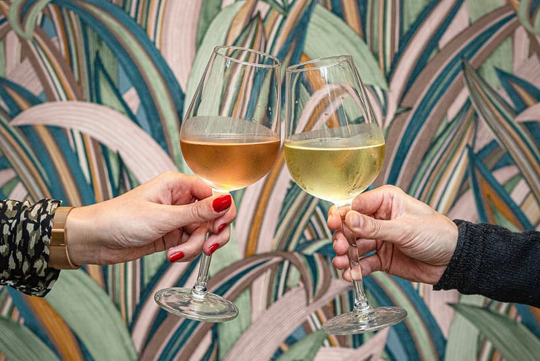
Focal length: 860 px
Taking its longest dimension, the wine glass located at x=336, y=159 measures about 208 millimeters.
The physical width of the wine glass located at x=336, y=159 comes out to 73 millimeters.
Comparing how far the gold wristwatch located at x=60, y=242 and the wine glass located at x=336, y=159 are from the camera, the nearer is the wine glass.
